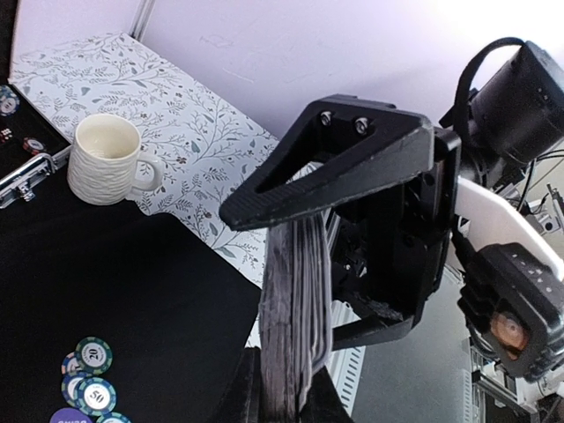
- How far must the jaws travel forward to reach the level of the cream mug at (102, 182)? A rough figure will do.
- About 0.24 m.
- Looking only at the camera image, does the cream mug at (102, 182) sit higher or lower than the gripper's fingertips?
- Higher.
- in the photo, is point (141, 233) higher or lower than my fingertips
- Higher.
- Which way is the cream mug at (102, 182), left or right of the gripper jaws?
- Left.
